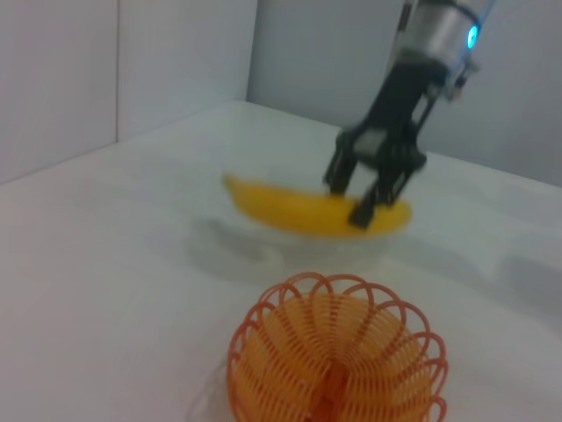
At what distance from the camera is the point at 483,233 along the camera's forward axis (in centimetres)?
61.8

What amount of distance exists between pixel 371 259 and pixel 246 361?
23.8cm

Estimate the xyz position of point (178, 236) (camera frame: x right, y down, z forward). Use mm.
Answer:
(-90, 22, 501)

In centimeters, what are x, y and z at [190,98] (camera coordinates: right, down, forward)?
(-12.8, -17.6, 81.8)

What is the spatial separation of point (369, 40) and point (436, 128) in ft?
0.607

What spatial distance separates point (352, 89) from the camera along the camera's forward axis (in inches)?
36.64

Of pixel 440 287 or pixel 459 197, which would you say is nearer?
pixel 440 287

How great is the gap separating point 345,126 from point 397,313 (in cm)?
60.9

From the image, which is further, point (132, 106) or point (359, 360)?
point (132, 106)

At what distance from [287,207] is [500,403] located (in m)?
0.201

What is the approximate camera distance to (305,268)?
0.487m

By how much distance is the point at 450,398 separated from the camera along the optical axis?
366 millimetres

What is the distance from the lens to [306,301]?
1.240 ft

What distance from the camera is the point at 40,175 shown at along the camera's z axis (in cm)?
57.1

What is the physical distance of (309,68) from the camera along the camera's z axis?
0.944 meters

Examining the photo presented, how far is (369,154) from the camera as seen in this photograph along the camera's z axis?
41.6cm

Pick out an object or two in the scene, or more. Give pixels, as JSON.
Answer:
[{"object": "banana", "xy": [281, 202]}]

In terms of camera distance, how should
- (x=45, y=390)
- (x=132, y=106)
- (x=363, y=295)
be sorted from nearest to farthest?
(x=45, y=390)
(x=363, y=295)
(x=132, y=106)
